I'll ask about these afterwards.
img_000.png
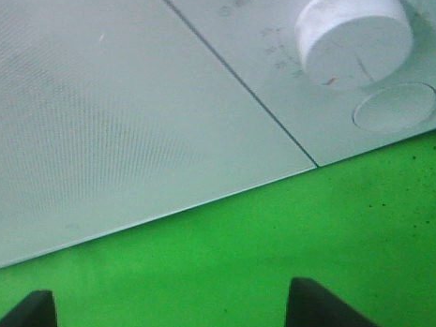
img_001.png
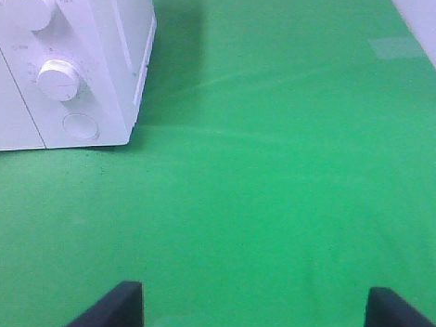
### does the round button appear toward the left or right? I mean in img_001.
Left.

